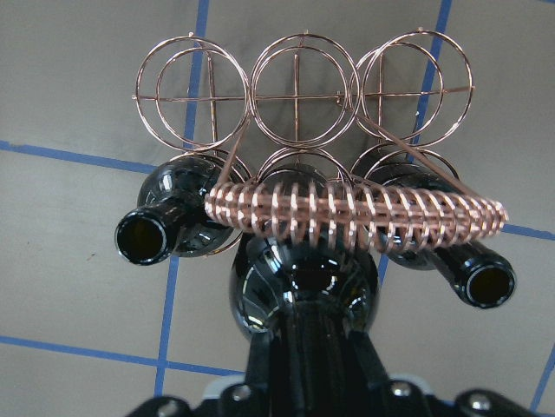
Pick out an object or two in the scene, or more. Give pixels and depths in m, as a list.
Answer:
- held bottle [300, 287]: 0.166 m
- coiled handle [355, 214]: 0.119 m

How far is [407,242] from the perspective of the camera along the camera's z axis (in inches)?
4.88

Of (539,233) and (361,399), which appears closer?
(361,399)

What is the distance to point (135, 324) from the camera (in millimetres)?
480

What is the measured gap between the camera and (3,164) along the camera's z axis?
1.418 feet

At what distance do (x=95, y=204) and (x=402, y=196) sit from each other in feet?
1.325

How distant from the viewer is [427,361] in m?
0.494

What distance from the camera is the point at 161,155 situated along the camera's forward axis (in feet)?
1.412

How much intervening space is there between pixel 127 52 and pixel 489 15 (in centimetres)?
36.6

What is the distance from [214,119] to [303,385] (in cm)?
34.4

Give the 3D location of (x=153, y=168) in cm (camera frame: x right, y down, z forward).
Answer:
(-14.0, -4.0, 43.4)

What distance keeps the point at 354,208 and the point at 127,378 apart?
48.5 cm

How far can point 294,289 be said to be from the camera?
0.165 meters

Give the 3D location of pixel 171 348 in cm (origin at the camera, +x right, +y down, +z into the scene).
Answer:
(-13.6, 17.4, 48.8)

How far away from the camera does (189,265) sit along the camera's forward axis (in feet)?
1.515

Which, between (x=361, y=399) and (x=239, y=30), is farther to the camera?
(x=239, y=30)

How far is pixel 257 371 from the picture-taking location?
0.414 feet
